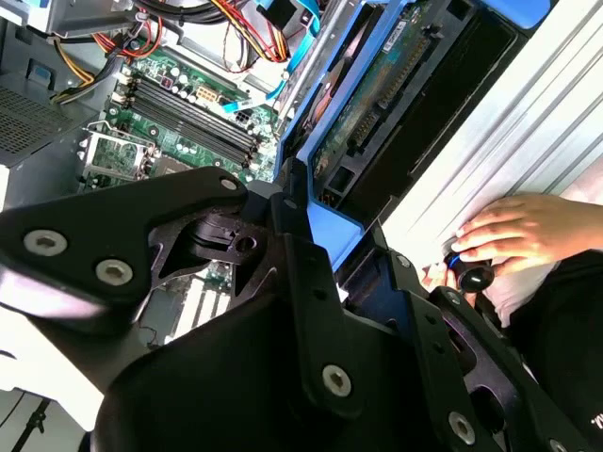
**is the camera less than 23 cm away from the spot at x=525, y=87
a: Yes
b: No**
b: No

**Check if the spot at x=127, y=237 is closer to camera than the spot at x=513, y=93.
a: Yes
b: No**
a: Yes

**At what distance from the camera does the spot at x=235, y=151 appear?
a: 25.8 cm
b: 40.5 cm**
b: 40.5 cm

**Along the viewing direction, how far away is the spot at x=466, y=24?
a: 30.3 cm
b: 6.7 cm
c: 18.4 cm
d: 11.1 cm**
d: 11.1 cm

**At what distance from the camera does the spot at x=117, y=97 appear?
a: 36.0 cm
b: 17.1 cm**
a: 36.0 cm

